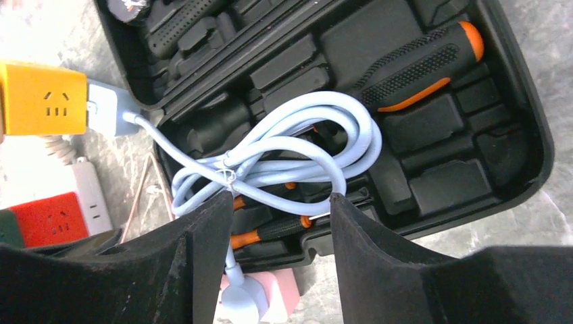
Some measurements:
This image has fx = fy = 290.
1. For a vector drawn from the pink power strip to the plug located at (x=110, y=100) in image coordinates, does its horizontal component point left or right?
A: left B: right
A
2. From the viewpoint of someone looking out from the camera, is the yellow cube adapter on their left or right?
A: left B: right
A
3. In standard image coordinates, where y grows downward, which of the pink power strip or the plug has the smaller y value?
A: the pink power strip B: the plug
B
4. Which way, left or right, should the robot turn its wrist to bring the yellow cube adapter to the middle of the picture?
A: left B: right
A
5. If the plug and the pink power strip were packed in a box in reverse order from how the photo shows them, which side would the pink power strip be on, right or left?
A: right B: left
B
